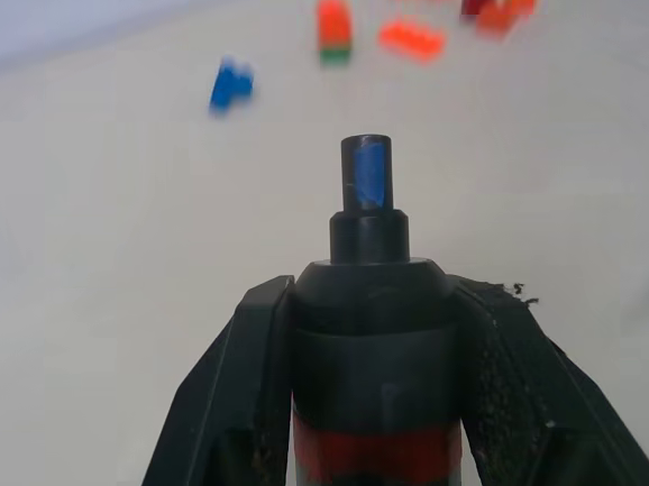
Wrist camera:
| nearer to lens (point (240,363) / point (515,27)) | Point (240,363) |
| closer: point (477,39) or point (517,313) | Point (517,313) |
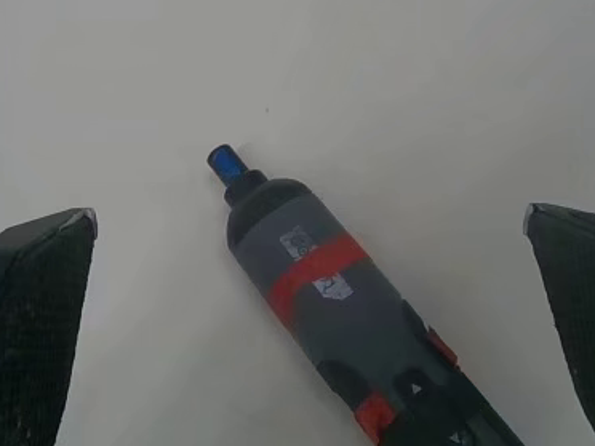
| nearer to lens (point (298,194) / point (549,278)) | Point (549,278) |
| closer: point (463,414) or point (55,224) | Point (55,224) |
